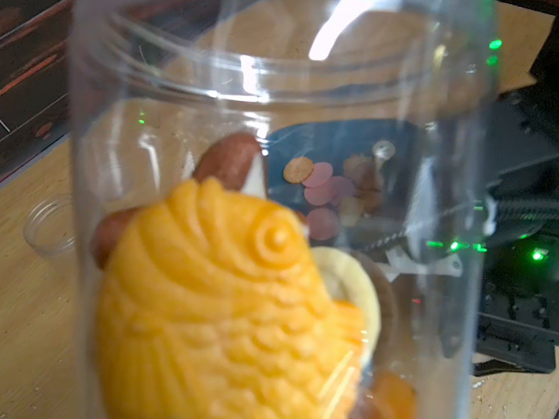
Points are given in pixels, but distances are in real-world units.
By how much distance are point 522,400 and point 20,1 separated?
2.330 ft

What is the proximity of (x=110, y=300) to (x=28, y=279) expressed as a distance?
0.485 metres

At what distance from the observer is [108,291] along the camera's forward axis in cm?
6.0

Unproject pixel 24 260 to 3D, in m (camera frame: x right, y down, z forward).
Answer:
(-0.335, 0.063, 0.457)

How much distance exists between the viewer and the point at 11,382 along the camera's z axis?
0.371 meters

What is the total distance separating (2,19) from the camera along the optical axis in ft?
1.529

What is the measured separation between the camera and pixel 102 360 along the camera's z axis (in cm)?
5.8

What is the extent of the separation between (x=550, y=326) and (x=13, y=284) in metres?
0.542

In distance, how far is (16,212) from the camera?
50.1 centimetres

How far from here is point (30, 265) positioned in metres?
0.452

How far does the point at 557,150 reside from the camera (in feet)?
0.537

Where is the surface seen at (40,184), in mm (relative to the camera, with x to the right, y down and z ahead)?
(-359, -34, 527)

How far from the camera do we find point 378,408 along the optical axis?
6.5 centimetres

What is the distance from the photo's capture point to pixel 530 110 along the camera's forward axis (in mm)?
180

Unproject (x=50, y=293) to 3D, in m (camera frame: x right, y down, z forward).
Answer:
(-0.280, 0.097, 0.427)
